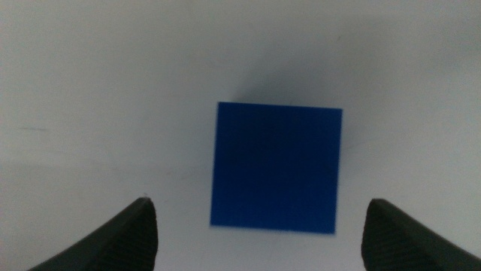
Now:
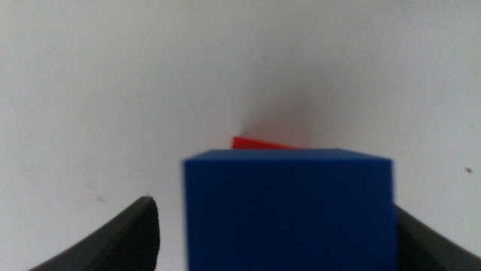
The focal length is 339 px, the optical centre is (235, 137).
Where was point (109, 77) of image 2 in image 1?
out of view
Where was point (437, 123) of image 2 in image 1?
out of view
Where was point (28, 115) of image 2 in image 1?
out of view
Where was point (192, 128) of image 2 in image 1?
out of view
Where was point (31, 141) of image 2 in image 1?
out of view
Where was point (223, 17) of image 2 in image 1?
out of view
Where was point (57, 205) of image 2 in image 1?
out of view
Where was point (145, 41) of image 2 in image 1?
out of view
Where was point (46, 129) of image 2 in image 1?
out of view
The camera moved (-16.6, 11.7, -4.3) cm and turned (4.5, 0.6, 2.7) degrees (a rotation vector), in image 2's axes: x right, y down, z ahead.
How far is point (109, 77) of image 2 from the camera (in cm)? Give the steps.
Same point in image 1: out of view, so can't triangulate
Depth by eye ≈ 22.5 cm
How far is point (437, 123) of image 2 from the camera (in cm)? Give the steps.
Same point in image 1: out of view, so can't triangulate
Depth by eye ≈ 22.3 cm
